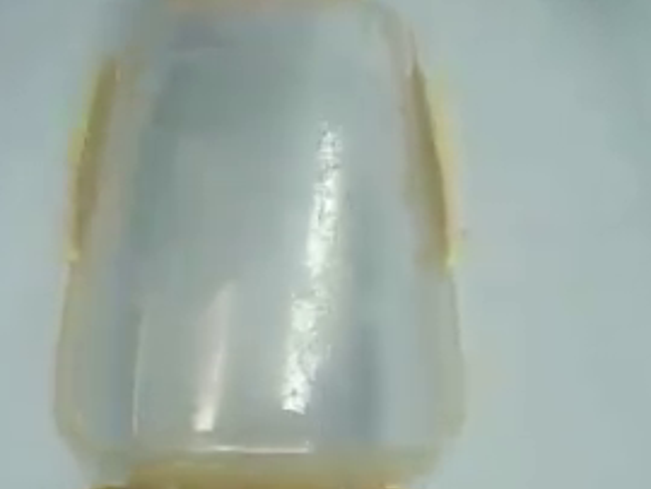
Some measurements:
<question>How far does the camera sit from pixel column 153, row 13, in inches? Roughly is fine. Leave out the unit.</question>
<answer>11</answer>
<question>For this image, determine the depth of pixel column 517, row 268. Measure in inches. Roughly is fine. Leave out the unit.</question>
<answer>10</answer>
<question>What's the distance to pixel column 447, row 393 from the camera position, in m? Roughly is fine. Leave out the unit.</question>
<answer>0.22</answer>
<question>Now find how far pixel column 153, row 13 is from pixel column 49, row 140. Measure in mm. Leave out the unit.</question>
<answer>106</answer>
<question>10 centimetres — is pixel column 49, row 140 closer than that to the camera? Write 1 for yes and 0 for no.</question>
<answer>0</answer>
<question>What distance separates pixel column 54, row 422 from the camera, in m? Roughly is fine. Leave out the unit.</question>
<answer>0.18</answer>
